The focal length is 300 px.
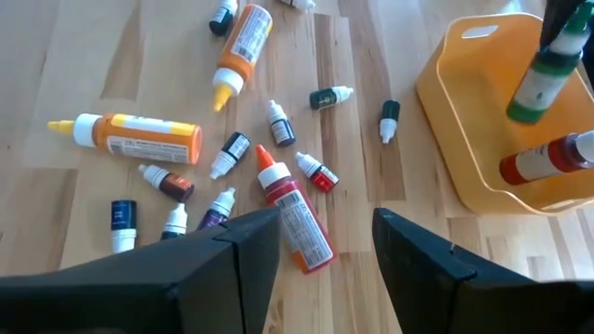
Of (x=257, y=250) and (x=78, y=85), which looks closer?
(x=257, y=250)

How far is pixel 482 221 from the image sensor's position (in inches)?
13.04

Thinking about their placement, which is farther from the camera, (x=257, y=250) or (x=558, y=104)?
(x=558, y=104)

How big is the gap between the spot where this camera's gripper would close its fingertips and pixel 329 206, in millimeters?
190

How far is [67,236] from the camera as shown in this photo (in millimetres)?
243

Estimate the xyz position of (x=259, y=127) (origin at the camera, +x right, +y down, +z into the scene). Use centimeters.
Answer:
(-4.3, -4.2, 30.6)

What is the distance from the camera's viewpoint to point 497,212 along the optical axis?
29.9cm

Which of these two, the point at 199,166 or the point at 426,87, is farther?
the point at 426,87

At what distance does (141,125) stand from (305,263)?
17.7 cm

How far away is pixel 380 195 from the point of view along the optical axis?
314mm

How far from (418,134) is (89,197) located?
33.4 centimetres

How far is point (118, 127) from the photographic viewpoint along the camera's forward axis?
0.243 metres

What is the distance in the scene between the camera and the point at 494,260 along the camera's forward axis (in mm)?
320

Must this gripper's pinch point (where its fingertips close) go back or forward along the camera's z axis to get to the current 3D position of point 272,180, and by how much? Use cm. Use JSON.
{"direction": "forward", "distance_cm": 15.4}

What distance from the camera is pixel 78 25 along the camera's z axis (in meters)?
0.296

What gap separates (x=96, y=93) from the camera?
28.1cm

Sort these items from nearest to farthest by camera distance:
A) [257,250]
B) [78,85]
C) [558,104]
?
[257,250]
[78,85]
[558,104]

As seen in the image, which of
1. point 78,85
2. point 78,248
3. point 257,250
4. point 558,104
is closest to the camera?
point 257,250

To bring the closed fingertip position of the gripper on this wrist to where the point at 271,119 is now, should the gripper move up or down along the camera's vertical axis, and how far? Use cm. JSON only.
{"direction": "up", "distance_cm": 6.7}

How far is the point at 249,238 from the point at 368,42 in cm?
35.5

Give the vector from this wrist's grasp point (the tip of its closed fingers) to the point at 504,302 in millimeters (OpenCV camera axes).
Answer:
(21, 2, -63)

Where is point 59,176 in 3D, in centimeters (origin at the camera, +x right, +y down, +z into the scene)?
(-20.6, 0.7, 25.4)

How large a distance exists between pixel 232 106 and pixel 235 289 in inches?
10.53

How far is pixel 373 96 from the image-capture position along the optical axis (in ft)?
1.138

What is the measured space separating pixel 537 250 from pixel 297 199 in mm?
288

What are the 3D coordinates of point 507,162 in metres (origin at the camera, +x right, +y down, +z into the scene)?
(0.236, -0.007, 0.344)

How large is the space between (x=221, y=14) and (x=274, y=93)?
0.324 ft
